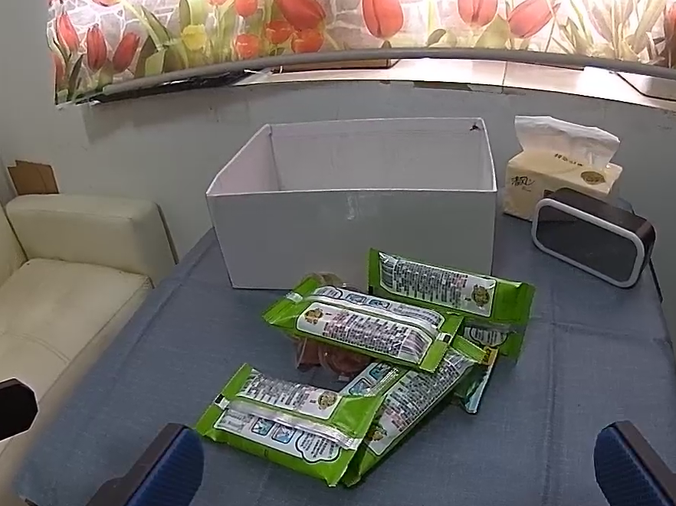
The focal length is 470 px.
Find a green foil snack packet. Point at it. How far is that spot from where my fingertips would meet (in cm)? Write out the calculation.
Where the fingertips would meet: pixel (398, 422), depth ≈ 12.9 cm
Green foil snack packet: pixel (405, 334), depth ≈ 36.4 cm
Forward = object depth − fingertip depth = 36.4 − 12.9 = 23.5 cm
Right of the fingertips ≈ 0.7 cm
Down from the fingertips ≈ -0.4 cm
Distance = √(forward² + right² + down²) = √(23.5² + 0.7² + (-0.4)²) = 23.5 cm
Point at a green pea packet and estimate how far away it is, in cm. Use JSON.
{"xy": [494, 306], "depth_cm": 39.0}
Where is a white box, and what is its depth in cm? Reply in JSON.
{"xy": [311, 196], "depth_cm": 43.1}
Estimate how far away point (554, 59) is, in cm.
62.9
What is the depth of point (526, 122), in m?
0.53
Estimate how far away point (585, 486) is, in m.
0.31
